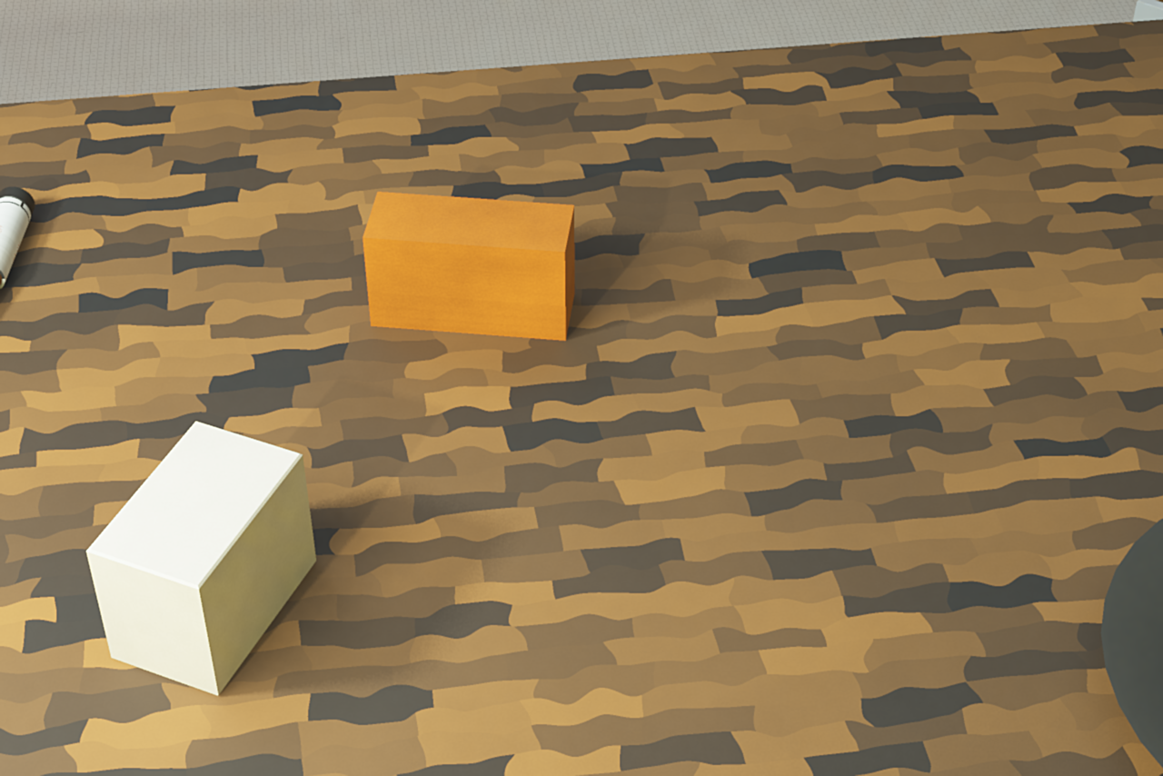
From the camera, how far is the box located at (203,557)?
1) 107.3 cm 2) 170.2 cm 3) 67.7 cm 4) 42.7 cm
3
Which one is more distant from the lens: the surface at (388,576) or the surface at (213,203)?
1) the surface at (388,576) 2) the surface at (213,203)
2
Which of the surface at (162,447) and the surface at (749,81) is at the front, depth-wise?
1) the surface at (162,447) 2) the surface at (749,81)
1
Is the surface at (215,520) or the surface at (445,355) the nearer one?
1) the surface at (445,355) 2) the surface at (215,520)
2
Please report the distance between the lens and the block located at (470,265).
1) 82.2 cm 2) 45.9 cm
1
